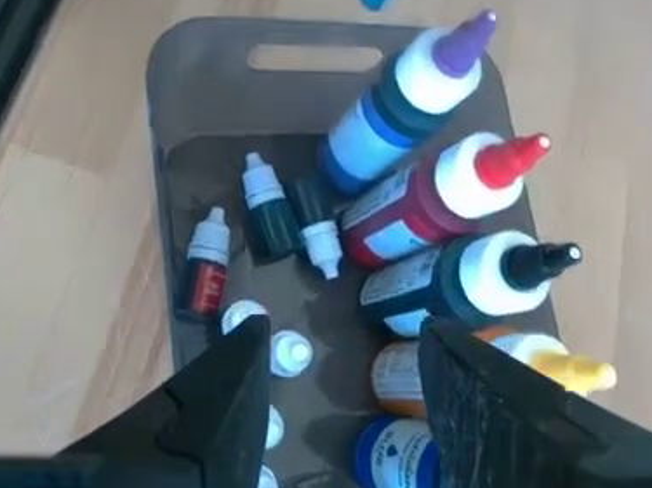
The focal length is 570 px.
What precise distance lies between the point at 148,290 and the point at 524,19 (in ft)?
0.893

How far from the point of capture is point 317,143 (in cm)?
28.3

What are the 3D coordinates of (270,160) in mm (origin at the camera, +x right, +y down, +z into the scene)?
(-27, -40, 273)

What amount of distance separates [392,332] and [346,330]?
0.023 metres

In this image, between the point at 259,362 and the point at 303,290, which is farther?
the point at 303,290

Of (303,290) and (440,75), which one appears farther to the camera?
(303,290)

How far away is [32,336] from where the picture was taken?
22.3 centimetres

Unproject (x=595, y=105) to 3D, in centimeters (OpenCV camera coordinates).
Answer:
(16.4, -8.5, 35.0)

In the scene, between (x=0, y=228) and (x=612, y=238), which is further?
(x=612, y=238)

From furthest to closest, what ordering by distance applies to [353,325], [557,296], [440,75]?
1. [557,296]
2. [353,325]
3. [440,75]

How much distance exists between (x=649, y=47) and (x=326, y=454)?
13.05 inches

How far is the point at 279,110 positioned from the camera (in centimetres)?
27.9

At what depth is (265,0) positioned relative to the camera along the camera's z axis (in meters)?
0.292

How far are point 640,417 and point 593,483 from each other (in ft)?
0.976

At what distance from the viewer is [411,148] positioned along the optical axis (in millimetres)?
229

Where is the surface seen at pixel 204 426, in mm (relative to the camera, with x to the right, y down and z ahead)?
(-14, 20, 63)

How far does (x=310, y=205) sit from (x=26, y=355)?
0.134 metres

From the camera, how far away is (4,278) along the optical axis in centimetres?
22.4

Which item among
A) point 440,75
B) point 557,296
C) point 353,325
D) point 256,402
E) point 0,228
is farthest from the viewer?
point 557,296

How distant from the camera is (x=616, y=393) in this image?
30.9 centimetres

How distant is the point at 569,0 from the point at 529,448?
1.200 feet

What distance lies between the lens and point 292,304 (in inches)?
10.26

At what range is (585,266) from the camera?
1.053 ft
